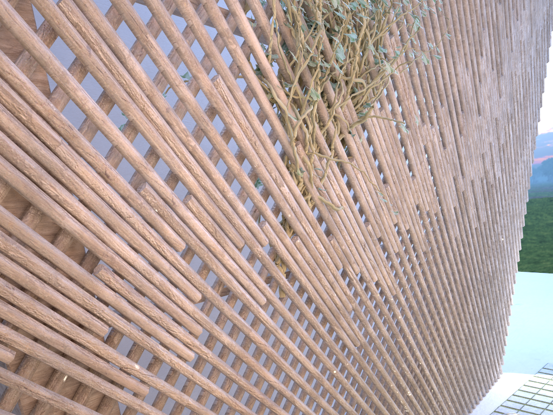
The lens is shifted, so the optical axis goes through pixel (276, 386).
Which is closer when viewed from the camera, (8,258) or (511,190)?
(8,258)

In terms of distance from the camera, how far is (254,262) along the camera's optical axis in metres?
1.54

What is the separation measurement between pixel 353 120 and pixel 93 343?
138 centimetres

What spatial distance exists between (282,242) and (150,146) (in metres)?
0.55

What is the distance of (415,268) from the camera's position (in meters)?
2.53

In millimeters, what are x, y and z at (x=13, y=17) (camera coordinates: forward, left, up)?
(818, 483, 678)

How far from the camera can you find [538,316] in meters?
7.14

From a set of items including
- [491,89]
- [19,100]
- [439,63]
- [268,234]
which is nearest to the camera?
[19,100]

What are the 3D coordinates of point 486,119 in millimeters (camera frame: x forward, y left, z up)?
(2934, -1386, 1763)

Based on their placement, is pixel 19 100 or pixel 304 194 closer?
pixel 19 100

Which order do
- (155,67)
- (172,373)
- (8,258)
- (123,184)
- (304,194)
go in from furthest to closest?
(155,67), (304,194), (172,373), (123,184), (8,258)

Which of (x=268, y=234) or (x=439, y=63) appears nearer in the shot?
(x=268, y=234)

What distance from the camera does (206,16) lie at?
47.3 inches

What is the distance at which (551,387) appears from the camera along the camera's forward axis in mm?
4626

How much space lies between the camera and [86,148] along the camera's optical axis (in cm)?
97

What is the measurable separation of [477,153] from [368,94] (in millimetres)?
1554

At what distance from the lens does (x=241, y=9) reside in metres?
1.21

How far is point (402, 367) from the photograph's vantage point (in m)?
2.67

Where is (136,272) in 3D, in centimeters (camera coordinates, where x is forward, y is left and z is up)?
(113, 36, 29)

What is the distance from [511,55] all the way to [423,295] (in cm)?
184

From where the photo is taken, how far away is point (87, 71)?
39.2 inches

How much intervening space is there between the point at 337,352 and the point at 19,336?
4.40 ft

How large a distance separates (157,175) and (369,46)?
1094mm
